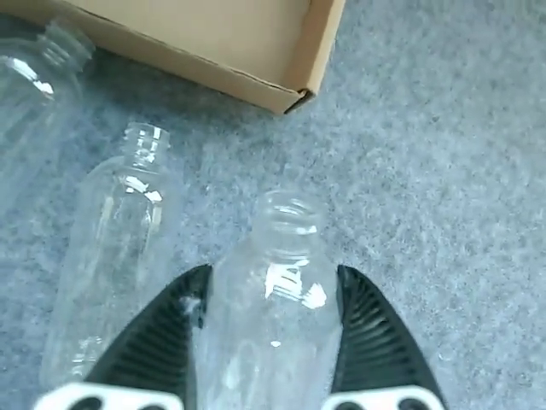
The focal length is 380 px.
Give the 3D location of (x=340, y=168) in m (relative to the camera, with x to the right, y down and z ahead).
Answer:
(0.033, -0.021, 0.217)

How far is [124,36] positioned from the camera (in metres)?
0.159

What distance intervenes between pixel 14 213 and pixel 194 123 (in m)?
0.091

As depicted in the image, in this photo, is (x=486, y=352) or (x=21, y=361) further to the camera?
(x=486, y=352)

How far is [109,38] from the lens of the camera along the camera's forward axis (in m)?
0.167

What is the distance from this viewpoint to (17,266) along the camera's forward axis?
0.174 meters

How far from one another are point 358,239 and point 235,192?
0.246ft

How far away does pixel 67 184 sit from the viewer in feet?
0.590

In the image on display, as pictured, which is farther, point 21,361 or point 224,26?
point 224,26

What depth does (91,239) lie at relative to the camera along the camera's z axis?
182mm

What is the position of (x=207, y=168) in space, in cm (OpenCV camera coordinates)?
(-3.8, -1.9, 19.7)

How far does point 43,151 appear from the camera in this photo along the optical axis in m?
0.177

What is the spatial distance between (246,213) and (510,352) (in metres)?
0.193

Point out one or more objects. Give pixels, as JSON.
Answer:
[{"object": "clear open-necked bottle", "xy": [273, 308]}]

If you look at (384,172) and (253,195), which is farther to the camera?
(384,172)

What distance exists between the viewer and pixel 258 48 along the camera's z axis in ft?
0.672

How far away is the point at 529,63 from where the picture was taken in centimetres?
25.7

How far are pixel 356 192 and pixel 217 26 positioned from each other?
0.115 metres
